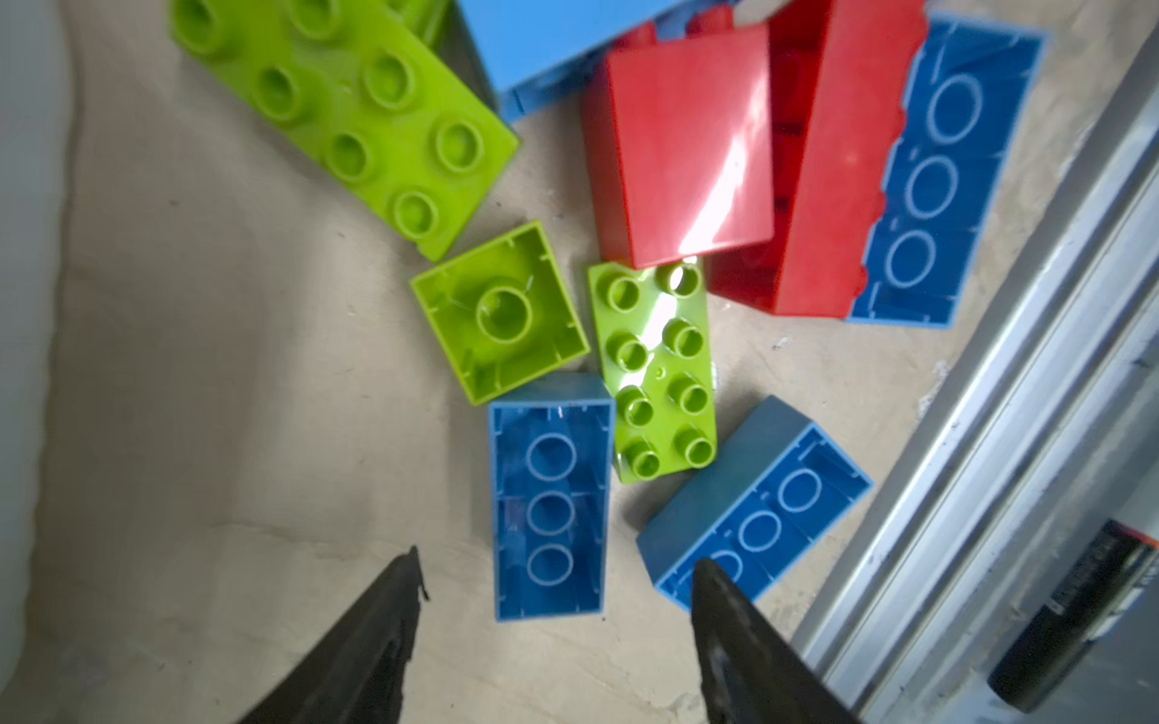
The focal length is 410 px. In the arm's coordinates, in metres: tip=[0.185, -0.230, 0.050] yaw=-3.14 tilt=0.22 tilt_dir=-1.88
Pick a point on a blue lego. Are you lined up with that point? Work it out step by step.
Blue lego: pixel (758, 506)
Where the gripper would land: (549, 530)
Error right in the picture ≈ 0.062 m
Error up in the picture ≈ 0.001 m
Picture right, in the arm's axes = (cos(yaw), sin(yaw)) = (cos(-3.14), sin(-3.14)) = (-1.000, -0.002)
Picture up, in the arm's axes = (-sin(yaw), cos(yaw)) = (0.002, -1.000)
Move = error right × picture right + error up × picture up = 0.062 × (-1.000, -0.002) + 0.001 × (0.002, -1.000) = (-0.062, -0.001) m
Goal = tip + move = (0.185, -0.230) + (-0.062, -0.001) = (0.123, -0.231) m
Distance to move = √((-0.062)² + (-0.001)²) = 0.062 m
Lined up (within 0.02 m)? 0.062 ≥ 0.02, so no
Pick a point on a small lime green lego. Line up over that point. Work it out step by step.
Small lime green lego: pixel (497, 303)
Where the gripper would land: (549, 530)
Error right in the picture ≈ -0.012 m
Error up in the picture ≈ 0.058 m
Picture right, in the arm's axes = (cos(yaw), sin(yaw)) = (cos(-3.14), sin(-3.14)) = (-1.000, -0.002)
Picture up, in the arm's axes = (-sin(yaw), cos(yaw)) = (0.002, -1.000)
Move = error right × picture right + error up × picture up = -0.012 × (-1.000, -0.002) + 0.058 × (0.002, -1.000) = (0.012, -0.058) m
Goal = tip + move = (0.185, -0.230) + (0.012, -0.058) = (0.197, -0.288) m
Distance to move = √(0.012² + (-0.058)²) = 0.059 m
Lined up before the move (within 0.02 m)? 0.059 ≥ 0.02, so no
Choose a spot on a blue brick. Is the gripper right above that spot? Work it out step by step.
Blue brick: pixel (975, 64)
Where the gripper would land: (549, 530)
Error right in the picture ≈ 0.100 m
Error up in the picture ≈ 0.110 m
Picture right, in the arm's axes = (cos(yaw), sin(yaw)) = (cos(-3.14), sin(-3.14)) = (-1.000, -0.002)
Picture up, in the arm's axes = (-sin(yaw), cos(yaw)) = (0.002, -1.000)
Move = error right × picture right + error up × picture up = 0.100 × (-1.000, -0.002) + 0.110 × (0.002, -1.000) = (-0.100, -0.110) m
Goal = tip + move = (0.185, -0.230) + (-0.100, -0.110) = (0.085, -0.340) m
Distance to move = √((-0.100)² + (-0.110)²) = 0.149 m
Lined up (within 0.02 m)? 0.149 ≥ 0.02, so no
